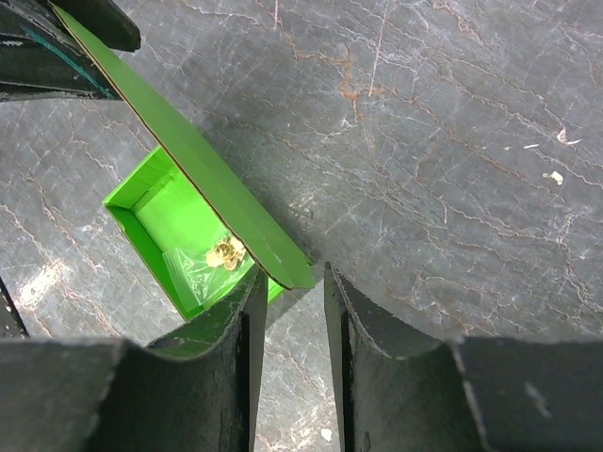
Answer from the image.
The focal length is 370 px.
What's the depth to the spot at pixel column 248, row 188, in cm? Answer: 25.4 cm
What's the depth to the spot at pixel column 248, row 93, in cm? Answer: 26.4 cm
What's the depth to the spot at pixel column 163, row 118, in cm? Answer: 15.1 cm
What's the depth to the spot at pixel column 599, row 331, in cm? Answer: 19.6 cm
What's the depth to the spot at pixel column 364, row 180, in cm? Answer: 23.7 cm
What's the depth to the spot at pixel column 397, row 253, in cm? Answer: 22.6 cm
